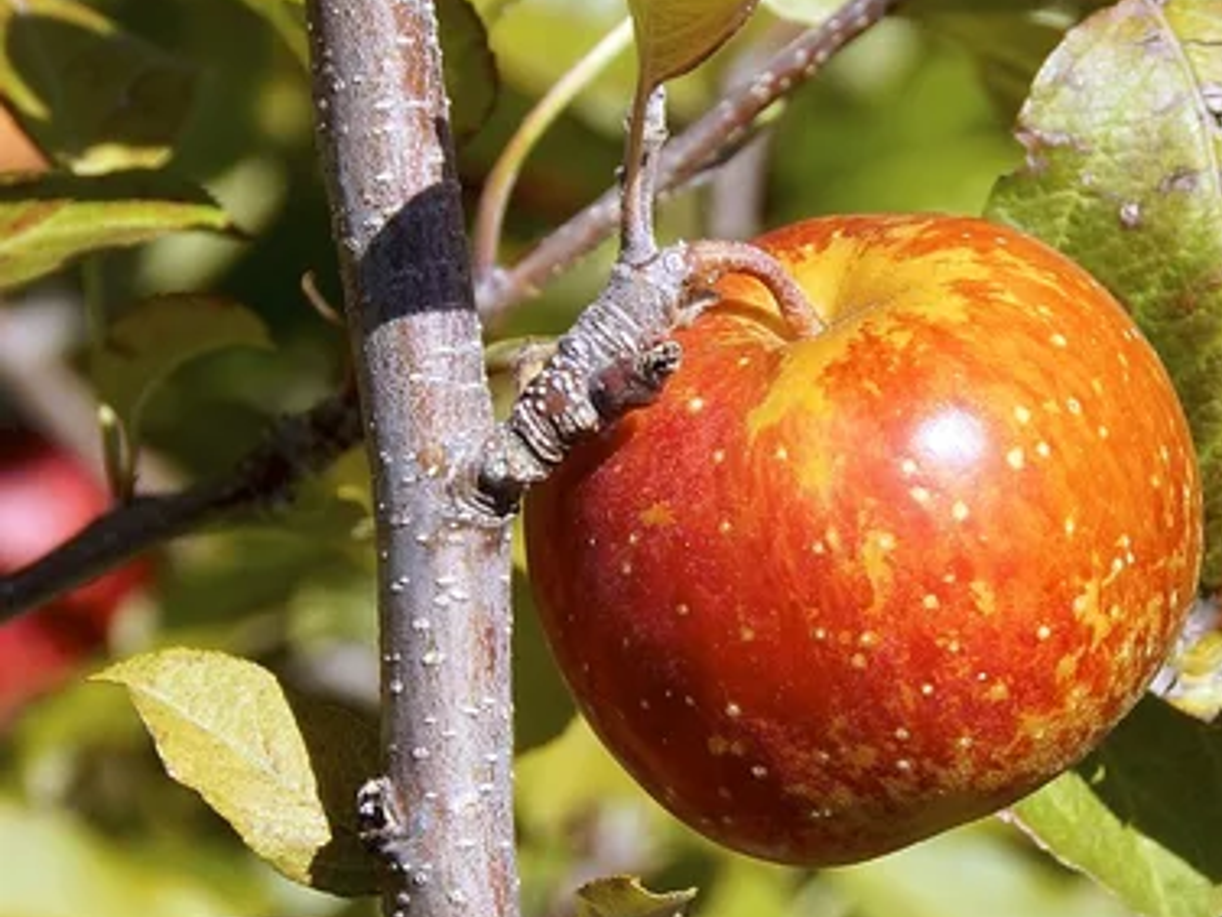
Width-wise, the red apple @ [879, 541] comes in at 6.9 cm.
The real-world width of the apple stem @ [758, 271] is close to 0.3 cm.
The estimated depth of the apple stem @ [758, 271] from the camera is 47.0 cm.
